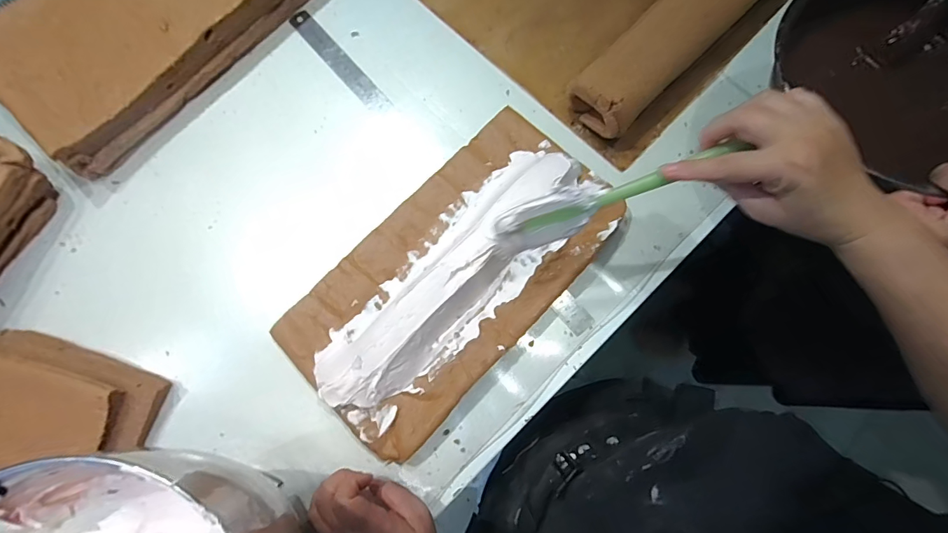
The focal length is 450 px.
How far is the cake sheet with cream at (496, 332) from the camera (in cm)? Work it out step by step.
Endpoints: (555, 142), (313, 386)
Real size ≈ 36.2 cm
Apparent size = sqrt((555 - 313)^2 + (386 - 142)^2) = 344 px
Depth = focal length * real size / apparent size = 450 * 36.2 / 344 = 47.4 cm
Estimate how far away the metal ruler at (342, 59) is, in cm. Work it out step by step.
Endpoints: (295, 14), (386, 111)
Real size ≈ 16.9 cm
Apparent size = sqrt((386 - 295)^2 + (111 - 14)^2) = 133 px
Depth = focal length * real size / apparent size = 450 * 16.9 / 133 = 57.2 cm
